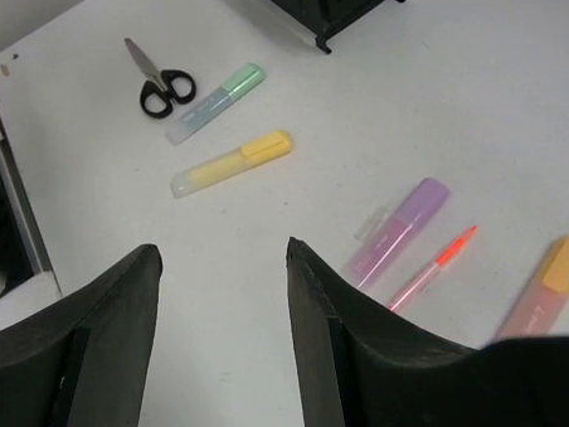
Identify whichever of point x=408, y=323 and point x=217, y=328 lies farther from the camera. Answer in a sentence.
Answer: Between point x=217, y=328 and point x=408, y=323, the one that lies farther from the camera is point x=217, y=328.
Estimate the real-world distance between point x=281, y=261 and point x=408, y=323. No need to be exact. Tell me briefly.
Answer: The distance of point x=281, y=261 from point x=408, y=323 is about 328 mm.
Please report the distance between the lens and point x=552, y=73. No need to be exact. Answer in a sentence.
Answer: The estimated depth of point x=552, y=73 from the camera is 449 mm.
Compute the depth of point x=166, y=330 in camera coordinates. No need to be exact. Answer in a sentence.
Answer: From the viewpoint of this photo, point x=166, y=330 is 407 mm away.
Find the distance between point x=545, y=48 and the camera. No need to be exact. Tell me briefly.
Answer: The distance from the camera to point x=545, y=48 is 463 mm.
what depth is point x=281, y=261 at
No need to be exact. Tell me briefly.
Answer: The photo places point x=281, y=261 at a depth of 416 mm.
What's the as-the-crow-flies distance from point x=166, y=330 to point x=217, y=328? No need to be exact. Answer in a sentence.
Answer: The real-world distance between point x=166, y=330 and point x=217, y=328 is approximately 44 mm.
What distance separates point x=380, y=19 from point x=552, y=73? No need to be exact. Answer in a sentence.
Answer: A string stretched from point x=380, y=19 to point x=552, y=73 would measure 173 mm.
